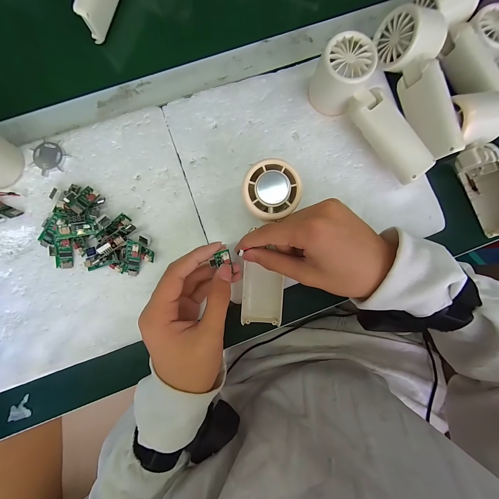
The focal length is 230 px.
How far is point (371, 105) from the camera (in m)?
0.23
